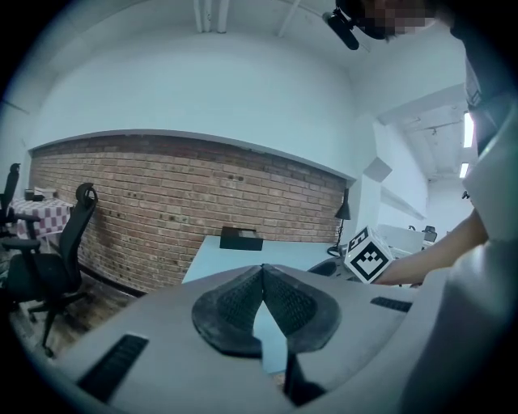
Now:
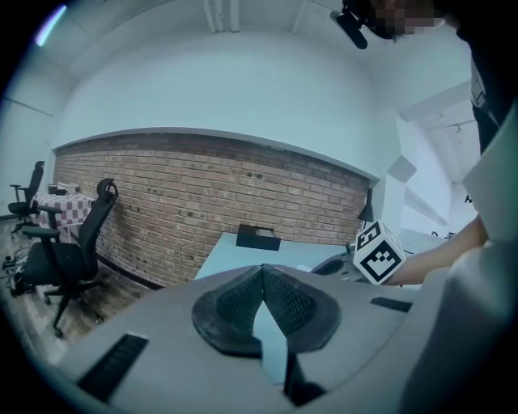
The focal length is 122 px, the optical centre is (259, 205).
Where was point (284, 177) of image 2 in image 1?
[265, 179]
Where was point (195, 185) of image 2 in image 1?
[176, 188]
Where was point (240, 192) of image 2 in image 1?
[222, 194]
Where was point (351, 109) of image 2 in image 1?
[330, 113]
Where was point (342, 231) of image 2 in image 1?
[322, 229]
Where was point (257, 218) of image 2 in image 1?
[240, 220]
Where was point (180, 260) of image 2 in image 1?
[164, 266]
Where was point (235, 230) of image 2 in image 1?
[218, 233]
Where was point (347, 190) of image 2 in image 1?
[325, 190]
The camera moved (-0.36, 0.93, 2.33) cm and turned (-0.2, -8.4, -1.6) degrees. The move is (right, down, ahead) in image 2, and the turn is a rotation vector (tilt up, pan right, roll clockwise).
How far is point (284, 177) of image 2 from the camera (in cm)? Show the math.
Match in image 1: (265, 179)
Lens distortion: small
Without the rotation = (265, 179) rotated by (0.2, 8.4, 1.6) degrees = (284, 178)
Shift in y = 178 - 177 = 1 px, too small to triangulate
Depth ~ 87.6 cm
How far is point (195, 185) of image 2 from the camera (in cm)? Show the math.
Match in image 1: (176, 188)
Lens distortion: too large to triangulate
Depth ~ 82.1 cm
